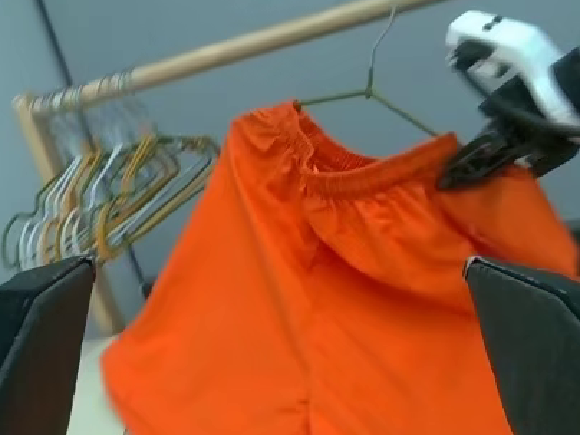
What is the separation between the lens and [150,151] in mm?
688

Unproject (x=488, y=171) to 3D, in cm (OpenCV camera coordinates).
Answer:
(14.2, -3.2, 42.5)

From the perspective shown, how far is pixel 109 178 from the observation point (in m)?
0.659

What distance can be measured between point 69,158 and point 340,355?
43.7 cm

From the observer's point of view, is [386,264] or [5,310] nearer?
[5,310]

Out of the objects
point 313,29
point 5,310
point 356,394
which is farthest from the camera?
point 313,29

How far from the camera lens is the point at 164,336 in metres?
0.517

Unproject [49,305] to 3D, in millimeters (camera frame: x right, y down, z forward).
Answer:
(-34, 12, 76)

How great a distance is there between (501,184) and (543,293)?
367mm

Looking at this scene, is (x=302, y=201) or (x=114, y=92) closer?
(x=302, y=201)

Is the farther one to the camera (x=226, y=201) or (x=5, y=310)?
(x=226, y=201)

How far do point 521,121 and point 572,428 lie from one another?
0.339 metres

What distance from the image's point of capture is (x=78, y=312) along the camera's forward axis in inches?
3.61

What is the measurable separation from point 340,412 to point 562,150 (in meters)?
0.236

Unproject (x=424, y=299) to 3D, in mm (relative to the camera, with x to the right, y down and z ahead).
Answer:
(106, 66, 463)

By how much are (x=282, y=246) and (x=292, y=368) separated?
0.103 m

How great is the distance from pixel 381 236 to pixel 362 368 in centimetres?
10.5

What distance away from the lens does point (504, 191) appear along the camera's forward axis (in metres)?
0.432

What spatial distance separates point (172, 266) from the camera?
0.527 meters

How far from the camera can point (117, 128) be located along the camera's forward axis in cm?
67.6

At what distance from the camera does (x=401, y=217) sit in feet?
1.469

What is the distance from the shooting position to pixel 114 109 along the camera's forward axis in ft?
2.189

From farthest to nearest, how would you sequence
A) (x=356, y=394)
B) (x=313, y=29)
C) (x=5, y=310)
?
(x=313, y=29) > (x=356, y=394) > (x=5, y=310)
